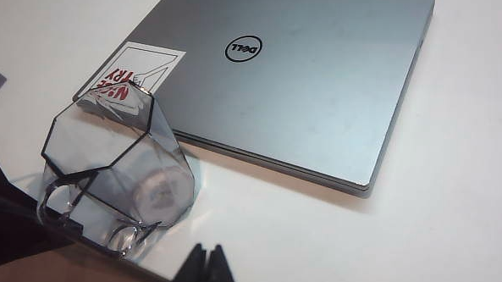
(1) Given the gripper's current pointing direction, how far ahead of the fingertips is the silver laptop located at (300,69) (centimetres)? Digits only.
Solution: 26.6
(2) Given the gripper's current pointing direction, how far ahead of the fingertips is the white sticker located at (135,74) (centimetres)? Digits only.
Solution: 31.4
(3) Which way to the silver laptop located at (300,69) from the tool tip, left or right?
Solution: right
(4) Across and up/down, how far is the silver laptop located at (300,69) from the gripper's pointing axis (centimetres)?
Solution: 5.5 to the right, 7.3 down
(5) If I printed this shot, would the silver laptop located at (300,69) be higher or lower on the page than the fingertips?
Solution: higher
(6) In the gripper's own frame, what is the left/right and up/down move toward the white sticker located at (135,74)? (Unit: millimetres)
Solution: 117 to the left, 105 down
